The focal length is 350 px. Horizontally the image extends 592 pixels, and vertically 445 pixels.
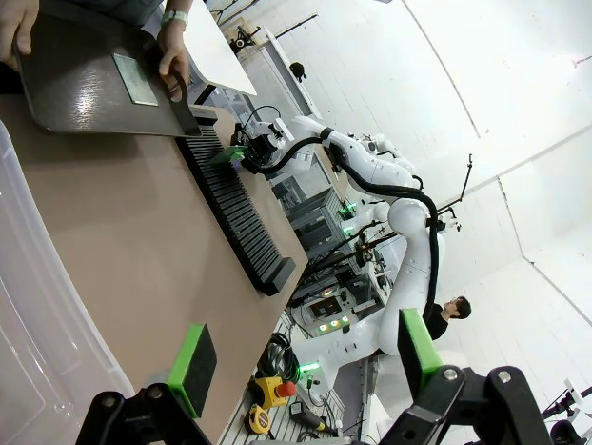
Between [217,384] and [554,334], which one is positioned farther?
[554,334]

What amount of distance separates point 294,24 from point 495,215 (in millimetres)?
3644

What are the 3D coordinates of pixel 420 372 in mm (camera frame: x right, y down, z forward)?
(44, 52, 108)

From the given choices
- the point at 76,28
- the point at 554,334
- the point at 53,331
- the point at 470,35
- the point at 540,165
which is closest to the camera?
the point at 53,331

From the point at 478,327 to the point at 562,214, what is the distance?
2.093 metres

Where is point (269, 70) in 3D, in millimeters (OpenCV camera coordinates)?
(-319, -1861, 3933)

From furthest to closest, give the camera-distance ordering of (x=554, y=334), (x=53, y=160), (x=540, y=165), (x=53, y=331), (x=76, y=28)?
(x=540, y=165) > (x=554, y=334) > (x=76, y=28) > (x=53, y=160) > (x=53, y=331)

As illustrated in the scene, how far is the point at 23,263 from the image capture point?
26.0cm

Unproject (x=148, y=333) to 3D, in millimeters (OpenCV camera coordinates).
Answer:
(-208, 156, 437)

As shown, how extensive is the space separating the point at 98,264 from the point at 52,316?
0.152 metres

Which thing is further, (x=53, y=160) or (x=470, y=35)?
(x=470, y=35)

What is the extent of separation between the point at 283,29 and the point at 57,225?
4390 millimetres

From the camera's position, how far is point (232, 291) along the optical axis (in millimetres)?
687

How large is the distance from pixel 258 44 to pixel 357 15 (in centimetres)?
134.9

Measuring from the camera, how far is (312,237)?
2811 mm

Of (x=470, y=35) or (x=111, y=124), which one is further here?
(x=470, y=35)

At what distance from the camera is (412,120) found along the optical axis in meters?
4.002

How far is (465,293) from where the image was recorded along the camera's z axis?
4.298 m

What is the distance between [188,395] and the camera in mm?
108

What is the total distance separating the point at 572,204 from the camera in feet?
12.134

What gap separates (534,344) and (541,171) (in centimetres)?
233.1

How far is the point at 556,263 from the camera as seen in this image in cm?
347.0

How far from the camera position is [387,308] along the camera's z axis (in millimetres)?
978
